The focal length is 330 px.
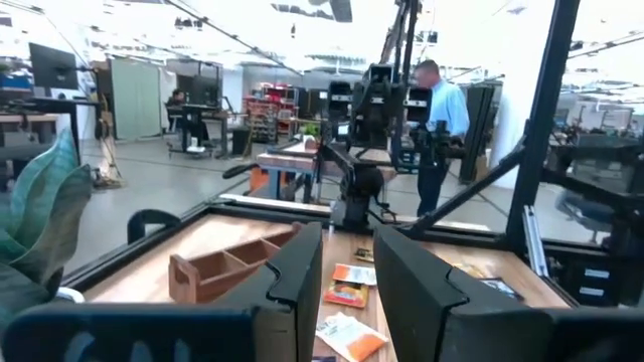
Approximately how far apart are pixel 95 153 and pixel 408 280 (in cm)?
529.6

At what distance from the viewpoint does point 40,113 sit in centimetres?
335.9

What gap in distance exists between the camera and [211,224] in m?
0.748

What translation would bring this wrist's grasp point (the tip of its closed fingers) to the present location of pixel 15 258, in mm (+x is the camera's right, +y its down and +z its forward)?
(-243, 38, 135)

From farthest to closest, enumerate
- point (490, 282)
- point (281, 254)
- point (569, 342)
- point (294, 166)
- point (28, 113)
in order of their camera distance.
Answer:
point (28, 113) > point (294, 166) > point (490, 282) > point (281, 254) > point (569, 342)

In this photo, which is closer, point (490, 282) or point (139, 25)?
point (490, 282)

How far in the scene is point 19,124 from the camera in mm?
3330

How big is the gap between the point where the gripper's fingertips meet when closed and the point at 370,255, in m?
0.569

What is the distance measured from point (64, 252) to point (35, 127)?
4448mm

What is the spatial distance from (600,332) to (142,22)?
19.770 ft

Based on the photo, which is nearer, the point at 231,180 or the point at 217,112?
the point at 231,180

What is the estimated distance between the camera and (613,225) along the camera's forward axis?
28.76 inches

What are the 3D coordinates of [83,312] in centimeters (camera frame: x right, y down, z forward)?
(-2.5, 1.4, 3.4)

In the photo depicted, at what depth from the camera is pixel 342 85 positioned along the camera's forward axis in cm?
61.7

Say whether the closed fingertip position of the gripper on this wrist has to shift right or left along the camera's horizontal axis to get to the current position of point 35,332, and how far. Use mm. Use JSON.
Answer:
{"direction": "left", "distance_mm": 41}

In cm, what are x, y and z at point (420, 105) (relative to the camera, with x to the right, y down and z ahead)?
(17.6, -14.4, 59.5)

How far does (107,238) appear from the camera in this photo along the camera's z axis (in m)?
2.596

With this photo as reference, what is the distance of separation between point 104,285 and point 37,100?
390.3 cm

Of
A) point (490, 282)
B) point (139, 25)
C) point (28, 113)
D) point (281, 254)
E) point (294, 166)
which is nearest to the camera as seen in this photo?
point (281, 254)

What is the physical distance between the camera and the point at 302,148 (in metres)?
2.571

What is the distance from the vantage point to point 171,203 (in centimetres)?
347.7

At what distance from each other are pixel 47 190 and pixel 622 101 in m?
5.885

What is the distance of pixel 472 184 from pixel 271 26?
4.741 meters

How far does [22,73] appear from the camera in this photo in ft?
11.054

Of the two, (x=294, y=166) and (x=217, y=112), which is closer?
(x=294, y=166)

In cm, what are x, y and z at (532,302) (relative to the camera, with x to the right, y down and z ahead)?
(34.3, 19.4, 52.9)

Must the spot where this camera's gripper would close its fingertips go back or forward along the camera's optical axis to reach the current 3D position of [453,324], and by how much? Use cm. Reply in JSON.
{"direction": "back", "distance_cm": 5.2}
